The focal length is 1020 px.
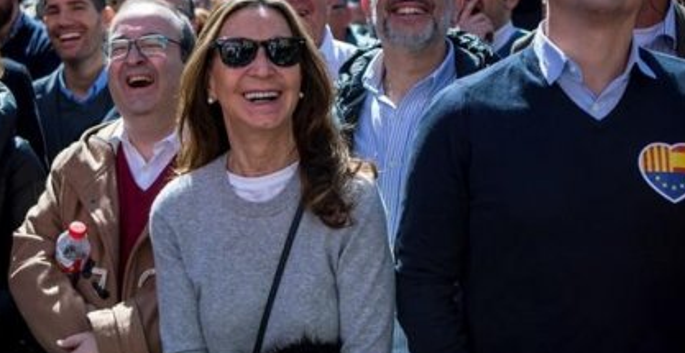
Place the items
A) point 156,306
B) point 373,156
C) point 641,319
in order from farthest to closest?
point 373,156, point 156,306, point 641,319

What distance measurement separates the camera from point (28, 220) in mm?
3574

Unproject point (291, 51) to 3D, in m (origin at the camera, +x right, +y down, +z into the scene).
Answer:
(-0.16, -0.38, 3.11)

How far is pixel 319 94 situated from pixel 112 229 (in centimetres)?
87

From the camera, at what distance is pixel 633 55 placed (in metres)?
2.87

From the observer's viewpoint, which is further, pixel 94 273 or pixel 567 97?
pixel 94 273

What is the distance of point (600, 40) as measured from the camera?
9.42 feet

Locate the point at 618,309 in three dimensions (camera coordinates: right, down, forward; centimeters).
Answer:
(72, 35, 271)

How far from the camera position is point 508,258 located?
276cm

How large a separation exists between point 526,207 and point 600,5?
1.97 feet

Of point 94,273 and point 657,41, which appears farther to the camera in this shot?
point 657,41

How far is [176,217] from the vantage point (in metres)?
3.02

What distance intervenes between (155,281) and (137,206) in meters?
0.32

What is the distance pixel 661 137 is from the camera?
2.73 m

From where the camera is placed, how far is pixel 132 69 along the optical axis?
370cm

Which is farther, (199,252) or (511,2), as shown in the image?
(511,2)

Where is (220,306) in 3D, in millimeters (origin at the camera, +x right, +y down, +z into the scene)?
(-352, 376, 2942)

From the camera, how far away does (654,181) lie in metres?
2.70

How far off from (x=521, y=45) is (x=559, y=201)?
1425mm

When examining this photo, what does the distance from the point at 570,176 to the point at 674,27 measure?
6.39 feet

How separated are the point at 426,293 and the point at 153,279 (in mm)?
1016

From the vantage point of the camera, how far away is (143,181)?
356cm

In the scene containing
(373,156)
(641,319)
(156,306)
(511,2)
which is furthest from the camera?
(511,2)
